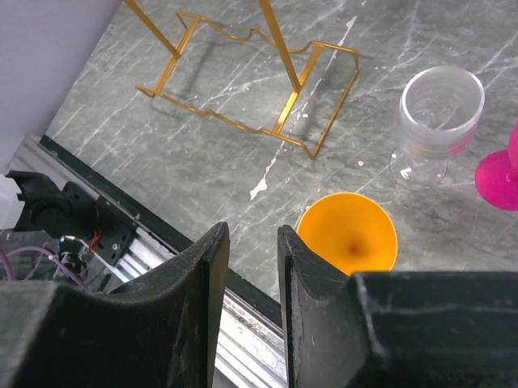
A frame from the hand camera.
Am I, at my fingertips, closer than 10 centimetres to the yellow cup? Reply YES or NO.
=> NO.
